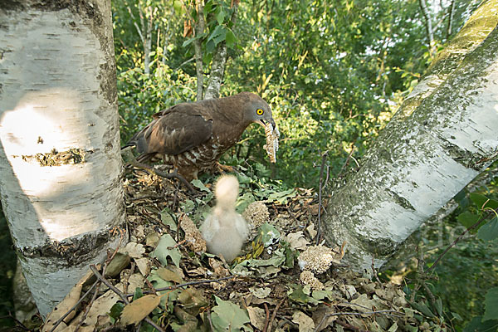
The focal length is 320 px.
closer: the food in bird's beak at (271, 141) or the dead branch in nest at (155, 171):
dead branch in nest
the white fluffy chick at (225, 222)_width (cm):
9
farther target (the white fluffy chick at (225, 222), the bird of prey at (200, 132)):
bird of prey
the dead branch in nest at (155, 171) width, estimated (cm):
1
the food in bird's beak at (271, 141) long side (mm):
104
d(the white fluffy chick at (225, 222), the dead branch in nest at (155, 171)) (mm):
183
